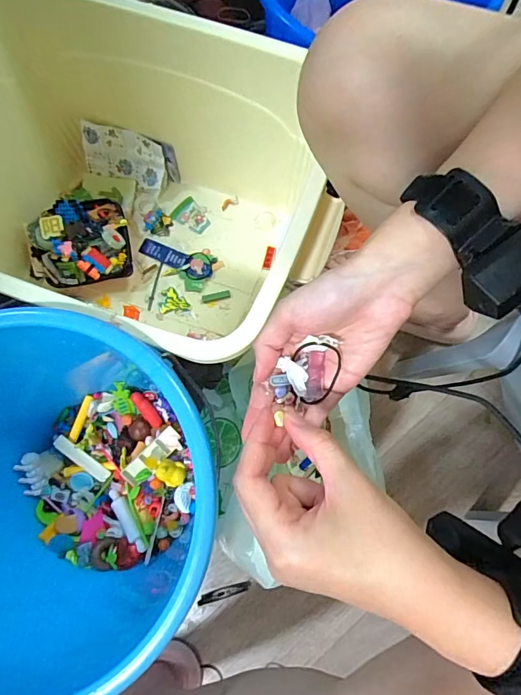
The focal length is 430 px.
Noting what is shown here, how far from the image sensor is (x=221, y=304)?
2.367ft

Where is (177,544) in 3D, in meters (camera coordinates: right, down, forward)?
(-0.115, 0.273, 0.592)

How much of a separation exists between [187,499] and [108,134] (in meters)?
0.590

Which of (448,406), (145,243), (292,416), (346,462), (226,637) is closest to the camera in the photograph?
(346,462)

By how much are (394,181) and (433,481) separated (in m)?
0.499

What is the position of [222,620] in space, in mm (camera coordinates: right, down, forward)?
(-55, 397, 621)

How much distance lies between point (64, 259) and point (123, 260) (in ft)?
0.288

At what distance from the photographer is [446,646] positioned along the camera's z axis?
0.211 m

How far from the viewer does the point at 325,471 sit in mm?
241

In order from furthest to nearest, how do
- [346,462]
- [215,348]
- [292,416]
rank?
1. [215,348]
2. [292,416]
3. [346,462]

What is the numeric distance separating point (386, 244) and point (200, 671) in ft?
2.055

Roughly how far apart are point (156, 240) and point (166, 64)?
0.276 meters

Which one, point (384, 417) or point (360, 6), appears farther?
point (384, 417)

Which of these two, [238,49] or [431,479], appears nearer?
[238,49]

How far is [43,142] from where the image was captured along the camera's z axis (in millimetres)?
720

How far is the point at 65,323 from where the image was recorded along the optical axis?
0.400 metres

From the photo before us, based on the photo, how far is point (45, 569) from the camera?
56.5 cm

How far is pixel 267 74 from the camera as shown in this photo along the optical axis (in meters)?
0.495

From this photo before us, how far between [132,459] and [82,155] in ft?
1.745

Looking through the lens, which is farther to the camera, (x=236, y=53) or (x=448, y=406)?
(x=448, y=406)

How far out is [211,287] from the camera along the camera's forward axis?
0.728 metres

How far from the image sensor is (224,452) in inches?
22.08

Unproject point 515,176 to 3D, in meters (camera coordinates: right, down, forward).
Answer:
(0.155, -0.103, 0.259)
